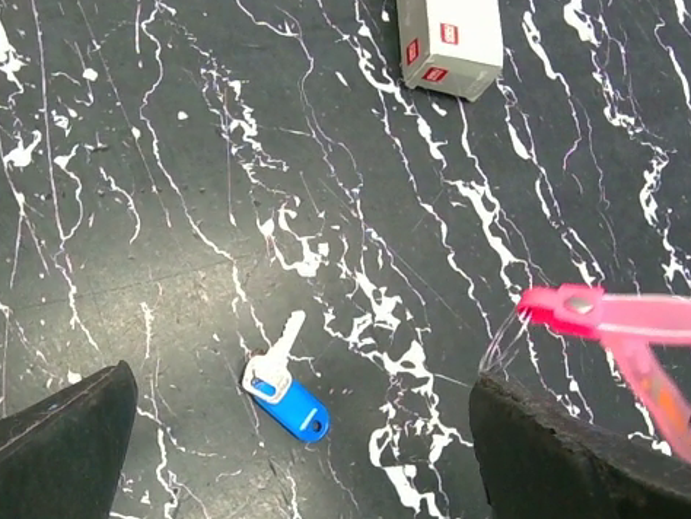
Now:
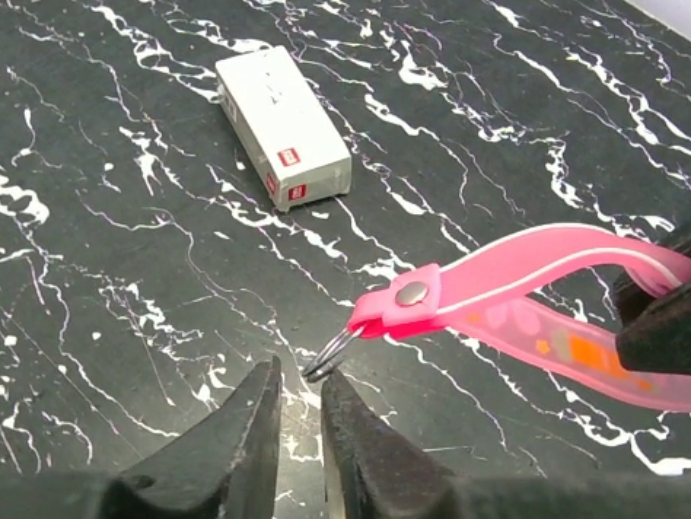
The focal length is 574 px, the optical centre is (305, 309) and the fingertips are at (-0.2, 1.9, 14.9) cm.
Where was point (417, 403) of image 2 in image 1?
[451, 331]
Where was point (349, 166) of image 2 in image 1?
[493, 76]
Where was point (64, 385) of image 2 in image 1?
[132, 151]
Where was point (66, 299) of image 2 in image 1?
[163, 60]
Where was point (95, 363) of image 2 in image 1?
[171, 144]
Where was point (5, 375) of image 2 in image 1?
[72, 109]
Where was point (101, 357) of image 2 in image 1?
[179, 141]
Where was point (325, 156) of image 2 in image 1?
[480, 54]
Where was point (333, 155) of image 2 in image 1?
[488, 56]
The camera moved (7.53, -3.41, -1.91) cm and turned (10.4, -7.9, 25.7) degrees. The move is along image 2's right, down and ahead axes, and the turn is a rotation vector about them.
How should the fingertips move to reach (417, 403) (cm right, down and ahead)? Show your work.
In image 1: (451, 331)
Lens distortion: small
Without the rotation = (451, 331) rotated by (-10.4, 7.9, -25.7) degrees = (557, 349)
Parallax in x = 557 - 417 = 140 px
Pixels from centre = 557 - 305 = 252 px
Depth = (focal length * move right - pixels from centre * move ahead) / parallax = (574 * 7.53 - 252 * (-1.91)) / 140 = (4322.22 - (-481.32)) / 140 = 4803.54 / 140 = 34.3 cm
Right of the camera = (x - centre x) * depth / focal length = (417 - 305) * 34.3 / 574 = 6.7 cm
Down from the camera = (y - centre y) * depth / focal length = (403 - 309) * 34.3 / 574 = 5.6 cm
Offset = (right, down, depth) - fingertips = (6.7, 5.6, 34.3) - (-0.2, 1.9, 14.9) = (6.9, 3.7, 19.4) cm
Is that point where the fingertips would close? no
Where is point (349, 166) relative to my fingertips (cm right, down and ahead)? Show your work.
In image 1: (493, 76)
Lens distortion: small
Without the rotation = (493, 76) rotated by (-10.4, 7.9, -25.7) degrees = (470, 108)
Parallax in x = 470 - 349 = 121 px
Pixels from centre = 470 - 305 = 165 px
Depth = (focal length * move right - pixels from centre * move ahead) / parallax = (574 * 7.53 - 165 * (-1.91)) / 121 = (4322.22 - (-315.15)) / 121 = 4637.37 / 121 = 38.3 cm
Right of the camera = (x - centre x) * depth / focal length = (349 - 305) * 38.3 / 574 = 2.9 cm
Down from the camera = (y - centre y) * depth / focal length = (166 - 309) * 38.3 / 574 = -9.5 cm
Offset = (right, down, depth) - fingertips = (2.9, -9.5, 38.3) - (-0.2, 1.9, 14.9) = (3.1, -11.4, 23.4) cm
Is that point where the fingertips would close? no
